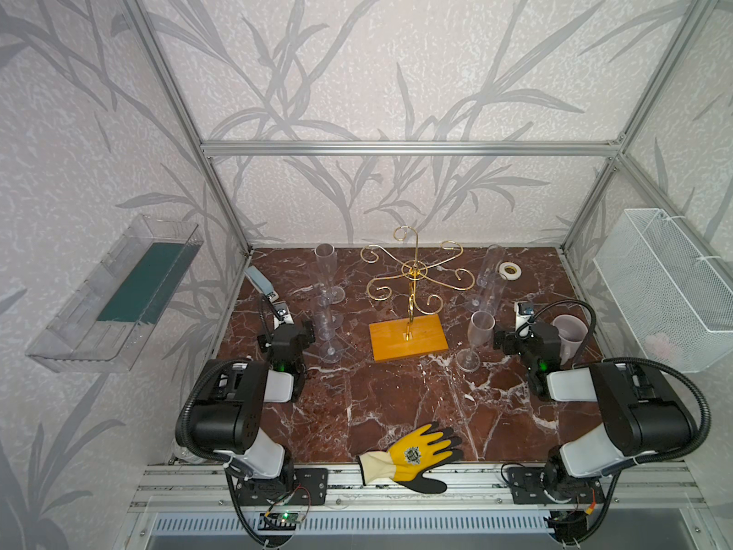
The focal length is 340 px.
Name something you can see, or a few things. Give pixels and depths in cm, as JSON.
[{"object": "clear wine glass", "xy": [491, 285], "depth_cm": 97.6}, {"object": "clear wine glass", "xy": [492, 277], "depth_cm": 102.2}, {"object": "clear wine glass", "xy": [326, 319], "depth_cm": 84.0}, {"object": "yellow wooden rack base", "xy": [391, 340], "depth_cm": 97.7}, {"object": "white tape roll", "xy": [514, 277], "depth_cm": 115.1}, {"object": "green circuit board", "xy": [292, 517], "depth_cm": 71.4}]
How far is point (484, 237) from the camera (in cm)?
126.2
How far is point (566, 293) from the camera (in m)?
1.12
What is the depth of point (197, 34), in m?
0.77
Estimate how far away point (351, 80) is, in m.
0.85
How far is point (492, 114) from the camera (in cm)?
91.8
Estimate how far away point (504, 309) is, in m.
1.07
